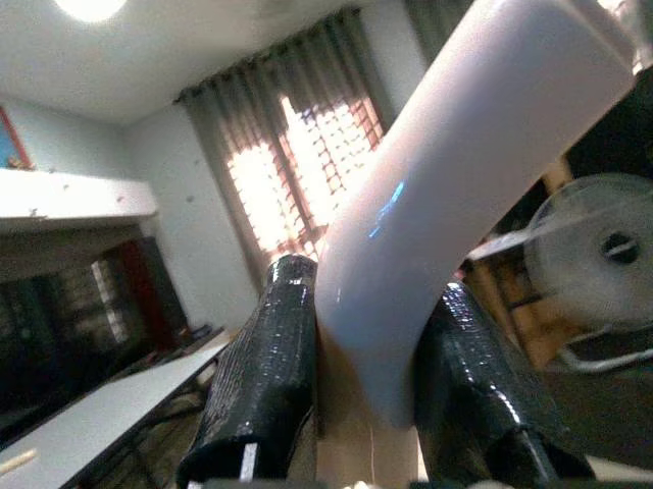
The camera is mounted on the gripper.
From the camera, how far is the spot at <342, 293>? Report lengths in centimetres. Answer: The depth is 6.7 centimetres.
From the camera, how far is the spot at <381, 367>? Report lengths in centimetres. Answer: The depth is 6.8 centimetres.
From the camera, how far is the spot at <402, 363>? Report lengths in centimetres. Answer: The depth is 6.8 centimetres.
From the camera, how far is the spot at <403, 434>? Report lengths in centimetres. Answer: The depth is 7.3 centimetres.
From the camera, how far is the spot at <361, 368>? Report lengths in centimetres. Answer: The depth is 6.9 centimetres.
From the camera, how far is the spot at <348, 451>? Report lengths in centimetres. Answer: The depth is 7.6 centimetres.
